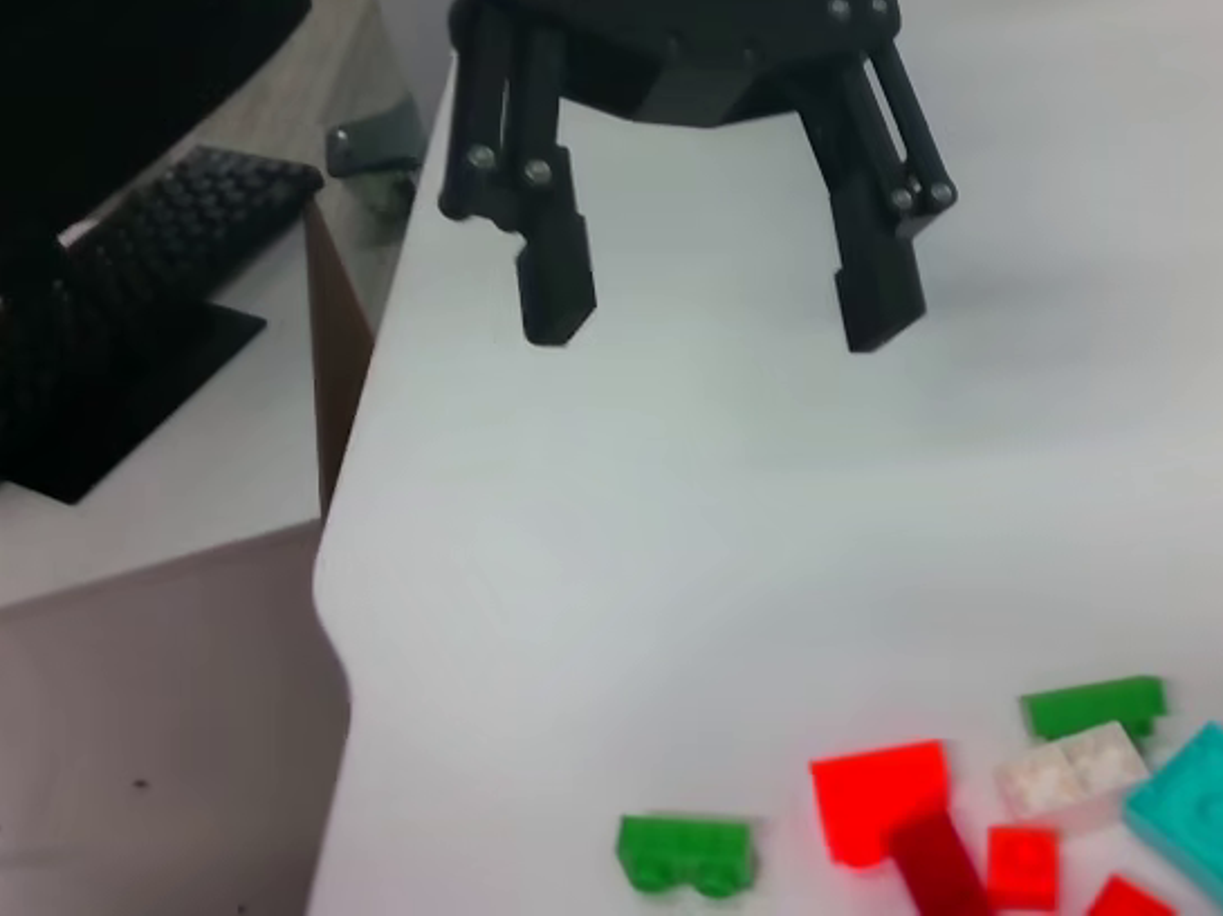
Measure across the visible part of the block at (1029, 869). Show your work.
Actual span ~ 1.5 cm
Opposite edges: (988, 869), (1058, 869)
Span in pixels = 1058 - 988 = 70 px
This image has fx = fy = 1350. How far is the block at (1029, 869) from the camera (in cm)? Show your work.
Depth = focal length * actual span / span in pixels = 1350 * 1.5 / 70 = 28.9 cm
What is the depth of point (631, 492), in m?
0.419
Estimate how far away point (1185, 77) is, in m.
0.514
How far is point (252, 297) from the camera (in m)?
0.894
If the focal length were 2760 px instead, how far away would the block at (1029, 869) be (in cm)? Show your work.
Depth = focal length * actual span / span in pixels = 2760 * 1.5 / 70 = 59.1 cm
